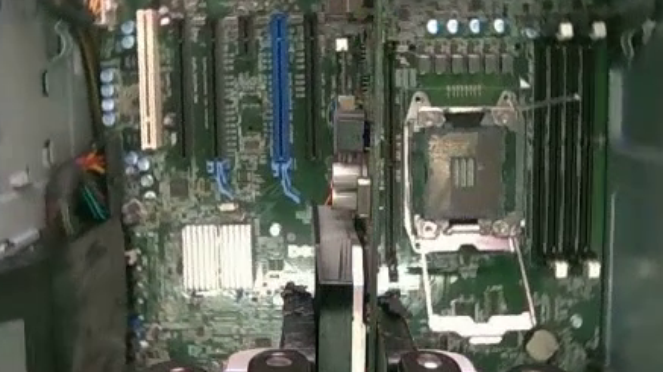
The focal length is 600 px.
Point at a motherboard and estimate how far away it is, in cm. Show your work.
Pixel: (431, 110)
Endpoints: (124, 149), (604, 133)
Apparent size = √((604 - 124)² + (149 - 133)²) = 480 px
Actual size ≈ 30.6 cm
Depth = focal length × actual size / apparent size = 600 × 30.6 / 480 = 38.2 cm
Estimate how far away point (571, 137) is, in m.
0.377
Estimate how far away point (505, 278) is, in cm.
38.7
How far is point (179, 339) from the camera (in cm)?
39.4
